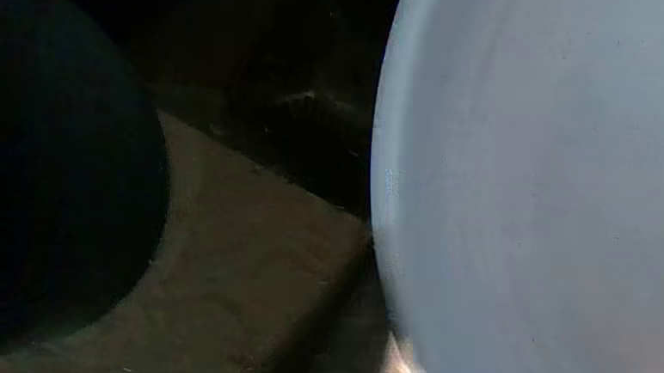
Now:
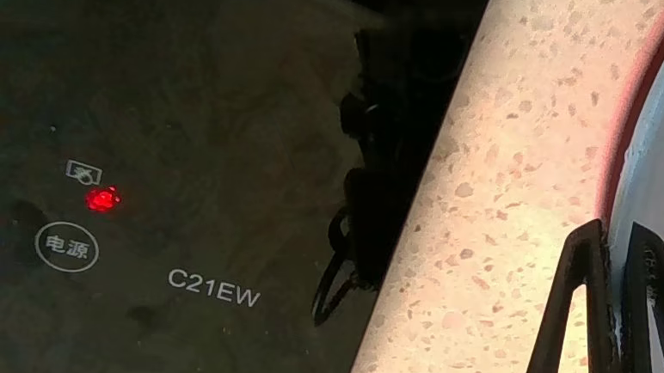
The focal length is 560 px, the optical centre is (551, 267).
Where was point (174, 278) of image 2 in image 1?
out of view
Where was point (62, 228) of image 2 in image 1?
out of view
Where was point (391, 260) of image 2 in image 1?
out of view
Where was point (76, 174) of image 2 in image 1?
out of view
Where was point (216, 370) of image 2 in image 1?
out of view
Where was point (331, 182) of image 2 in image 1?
out of view
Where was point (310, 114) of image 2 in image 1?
out of view
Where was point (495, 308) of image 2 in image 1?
out of view
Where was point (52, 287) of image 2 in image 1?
out of view
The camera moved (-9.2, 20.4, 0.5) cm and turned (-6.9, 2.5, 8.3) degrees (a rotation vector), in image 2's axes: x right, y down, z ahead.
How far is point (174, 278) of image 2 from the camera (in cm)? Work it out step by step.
Match in image 1: out of view, so can't triangulate
Depth by eye: about 13.8 cm
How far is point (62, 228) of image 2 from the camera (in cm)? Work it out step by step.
Match in image 1: out of view, so can't triangulate
Depth by eye: about 12.9 cm
